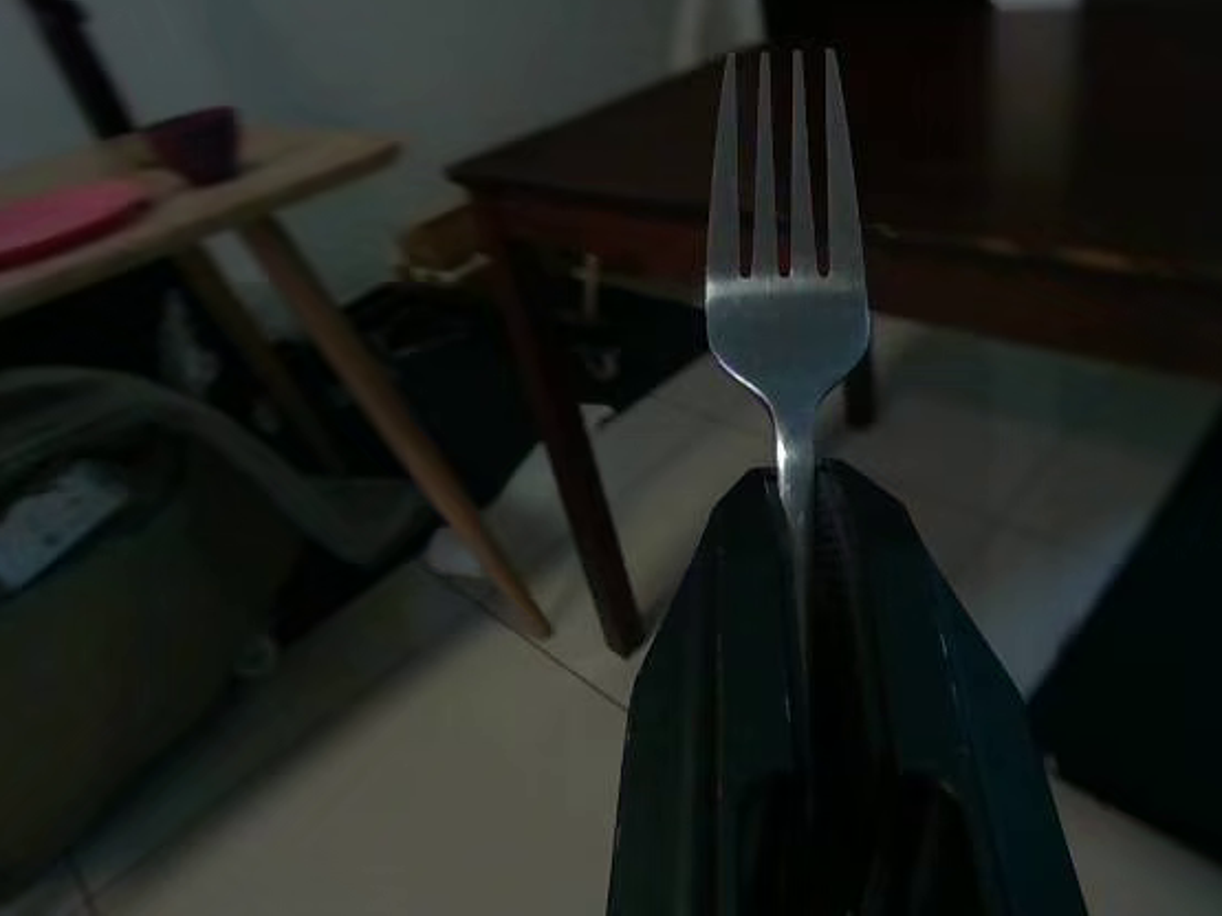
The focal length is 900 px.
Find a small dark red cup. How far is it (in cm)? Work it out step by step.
Pixel: (194, 144)
Opposite edges: (159, 159), (238, 139)
Span in pixels = sqrt((238 - 159)**2 + (159 - 139)**2) = 81 px
Actual span ~ 7.3 cm
Depth = focal length * actual span / span in pixels = 900 * 7.3 / 81 = 81.1 cm
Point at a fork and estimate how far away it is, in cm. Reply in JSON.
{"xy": [787, 333], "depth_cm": 11.8}
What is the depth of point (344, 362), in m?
0.937
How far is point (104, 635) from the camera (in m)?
0.900
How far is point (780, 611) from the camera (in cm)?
7.7
